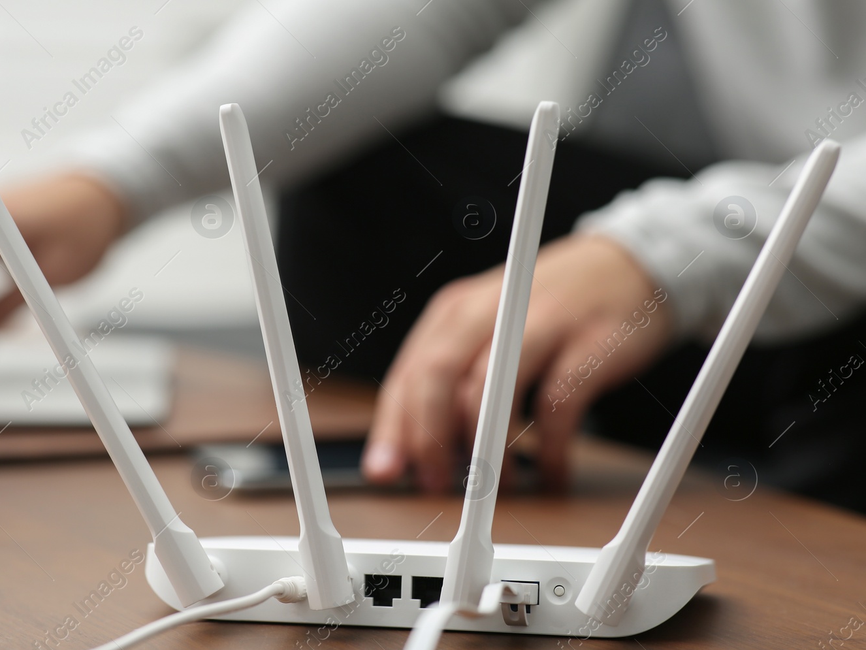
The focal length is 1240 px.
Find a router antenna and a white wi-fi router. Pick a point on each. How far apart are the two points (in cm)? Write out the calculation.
Router antenna: at (287, 375), depth ≈ 40.6 cm
White wi-fi router: at (419, 566), depth ≈ 43.1 cm
Gap across the image ≈ 8.0 cm
Depth gap = 43.1 − 40.6 = 2.5 cm
Distance = √(gap across the image² + depth gap²) = √(8.0² + 2.5²) = 8.4 cm
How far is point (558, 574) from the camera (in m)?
0.426
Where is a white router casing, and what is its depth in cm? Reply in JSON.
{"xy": [428, 561], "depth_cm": 43.0}
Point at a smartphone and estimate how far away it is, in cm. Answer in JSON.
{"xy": [272, 467], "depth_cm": 63.9}
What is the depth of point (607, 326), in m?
0.657
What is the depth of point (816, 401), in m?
0.838
